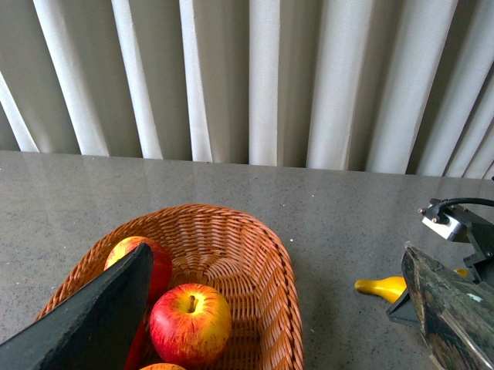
find the forward offset of the red apple at [191, 317] from the fingertips along the gripper's pointing direction
Give it in m. Answer in JSON. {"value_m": 0.094}
In the left-right direction, how far is the red apple at [191, 317] from the fingers, in m? Answer in JSON. Count right as positive. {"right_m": -0.055}
